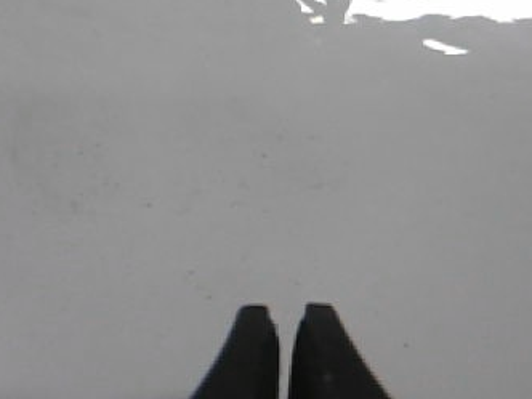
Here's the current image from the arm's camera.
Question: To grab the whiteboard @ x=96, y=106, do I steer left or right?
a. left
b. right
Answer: a

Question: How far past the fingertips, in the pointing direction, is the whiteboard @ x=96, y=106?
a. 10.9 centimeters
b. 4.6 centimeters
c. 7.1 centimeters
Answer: c

